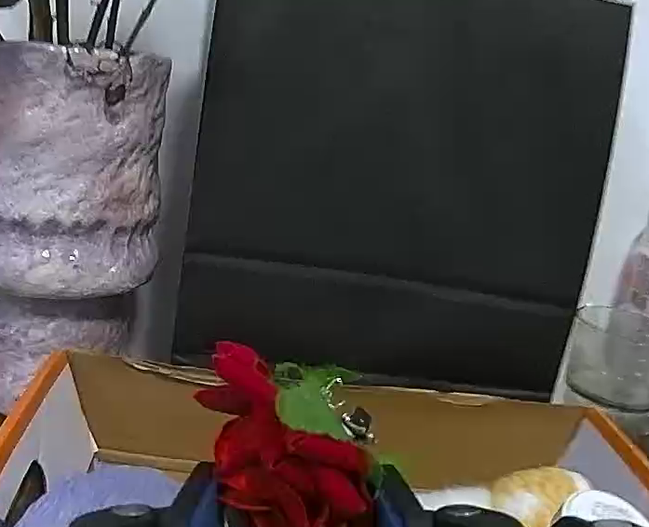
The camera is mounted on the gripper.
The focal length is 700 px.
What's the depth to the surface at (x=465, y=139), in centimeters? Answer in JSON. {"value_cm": 41.4}
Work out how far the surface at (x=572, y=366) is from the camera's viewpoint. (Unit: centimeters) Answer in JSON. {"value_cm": 48.9}
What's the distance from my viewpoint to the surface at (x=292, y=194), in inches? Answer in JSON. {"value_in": 16.1}
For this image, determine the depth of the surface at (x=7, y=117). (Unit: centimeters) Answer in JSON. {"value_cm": 36.0}
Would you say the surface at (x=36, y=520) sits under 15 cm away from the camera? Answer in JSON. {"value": false}
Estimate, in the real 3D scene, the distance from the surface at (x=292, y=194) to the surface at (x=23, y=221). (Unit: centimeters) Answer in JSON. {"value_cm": 15.7}
